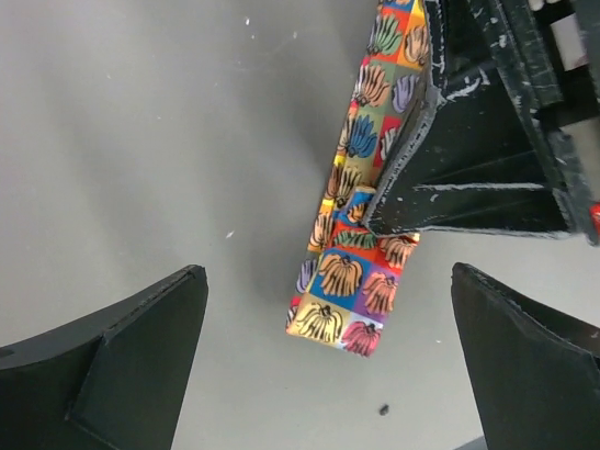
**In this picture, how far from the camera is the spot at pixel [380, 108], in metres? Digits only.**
0.181

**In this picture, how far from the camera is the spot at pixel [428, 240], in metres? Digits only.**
0.198

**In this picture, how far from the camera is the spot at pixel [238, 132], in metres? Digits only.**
0.189

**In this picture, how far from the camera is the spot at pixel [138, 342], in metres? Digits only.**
0.102

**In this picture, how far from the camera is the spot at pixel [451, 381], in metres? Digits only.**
0.205

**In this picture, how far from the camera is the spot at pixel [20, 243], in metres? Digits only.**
0.190

